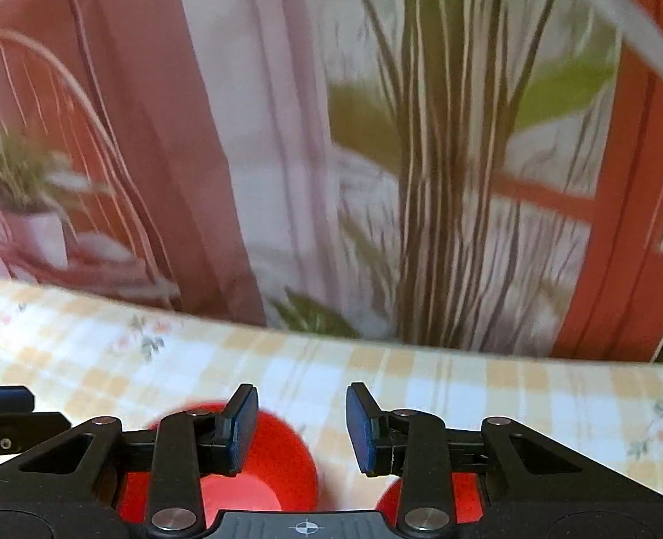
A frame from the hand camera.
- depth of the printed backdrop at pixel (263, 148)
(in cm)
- 32.1 cm
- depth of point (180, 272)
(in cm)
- 45.6 cm
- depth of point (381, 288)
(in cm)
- 37.3 cm
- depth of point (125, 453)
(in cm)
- 7.6 cm
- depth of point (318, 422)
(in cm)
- 27.8 cm
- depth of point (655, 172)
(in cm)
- 22.6 cm
